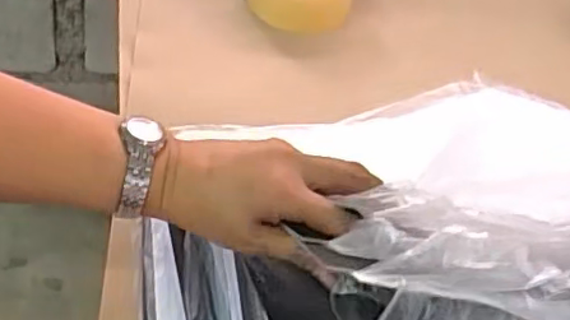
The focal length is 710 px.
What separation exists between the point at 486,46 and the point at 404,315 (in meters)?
0.56

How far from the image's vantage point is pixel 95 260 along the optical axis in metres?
1.37

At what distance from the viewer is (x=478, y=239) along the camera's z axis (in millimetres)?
352

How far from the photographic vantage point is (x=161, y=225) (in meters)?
0.58

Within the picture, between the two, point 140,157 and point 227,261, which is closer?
point 140,157

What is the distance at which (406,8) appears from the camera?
0.87 m

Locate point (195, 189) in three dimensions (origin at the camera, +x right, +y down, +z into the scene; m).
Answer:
(-0.052, 0.017, 0.409)

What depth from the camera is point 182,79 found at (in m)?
0.75

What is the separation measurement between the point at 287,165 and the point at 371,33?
0.45 metres

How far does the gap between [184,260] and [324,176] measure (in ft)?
0.63

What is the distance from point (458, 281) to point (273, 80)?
1.439 ft

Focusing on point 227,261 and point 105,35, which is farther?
point 105,35

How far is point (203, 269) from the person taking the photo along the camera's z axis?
0.56 m

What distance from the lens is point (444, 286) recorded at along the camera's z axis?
0.36 meters

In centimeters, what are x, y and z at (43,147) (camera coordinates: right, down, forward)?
(-13.6, -0.8, 39.0)

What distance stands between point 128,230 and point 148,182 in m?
0.19

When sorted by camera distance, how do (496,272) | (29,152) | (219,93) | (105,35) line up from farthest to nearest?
1. (105,35)
2. (219,93)
3. (29,152)
4. (496,272)

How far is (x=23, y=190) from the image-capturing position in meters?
0.39

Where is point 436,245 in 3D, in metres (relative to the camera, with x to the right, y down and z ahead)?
(0.070, 0.041, 0.351)

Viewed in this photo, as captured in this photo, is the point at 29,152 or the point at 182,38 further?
the point at 182,38

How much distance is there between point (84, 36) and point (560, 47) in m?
0.74

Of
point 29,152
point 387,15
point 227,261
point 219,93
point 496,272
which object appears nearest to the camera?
point 496,272

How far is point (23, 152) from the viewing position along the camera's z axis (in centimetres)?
38.3
